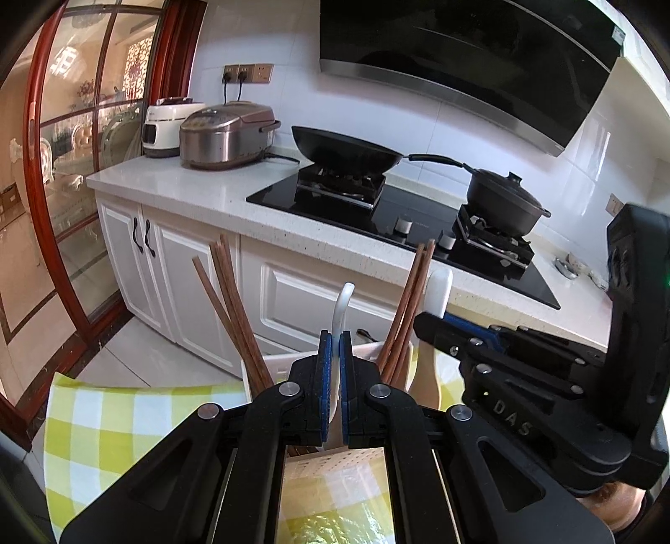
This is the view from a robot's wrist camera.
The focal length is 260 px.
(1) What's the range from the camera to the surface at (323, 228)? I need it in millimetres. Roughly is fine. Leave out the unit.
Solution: 496
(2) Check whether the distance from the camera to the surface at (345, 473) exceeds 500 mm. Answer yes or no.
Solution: no
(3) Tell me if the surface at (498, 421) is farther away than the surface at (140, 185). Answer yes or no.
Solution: no
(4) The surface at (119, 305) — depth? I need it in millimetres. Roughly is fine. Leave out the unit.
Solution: 1011
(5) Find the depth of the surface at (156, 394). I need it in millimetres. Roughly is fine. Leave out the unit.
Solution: 249
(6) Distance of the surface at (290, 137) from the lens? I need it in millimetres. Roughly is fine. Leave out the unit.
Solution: 923
